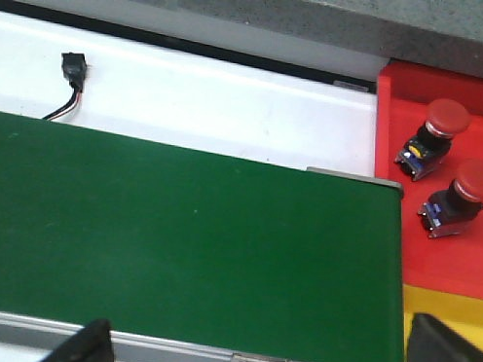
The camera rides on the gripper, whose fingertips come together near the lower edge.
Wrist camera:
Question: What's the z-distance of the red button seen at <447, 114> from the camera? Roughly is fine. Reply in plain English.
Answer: Its depth is about 16 inches.

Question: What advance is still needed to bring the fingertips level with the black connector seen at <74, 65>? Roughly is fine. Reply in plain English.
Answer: The black connector seen at <74, 65> is 15 inches ahead.

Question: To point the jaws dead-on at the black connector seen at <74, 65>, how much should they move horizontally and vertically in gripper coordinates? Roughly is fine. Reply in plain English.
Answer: The in-plane displacement from the gripper axis to the black connector seen at <74, 65> amounts to 7 inches left and 2 inches up.

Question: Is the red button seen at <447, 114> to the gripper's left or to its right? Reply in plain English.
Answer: From what I can see, right.

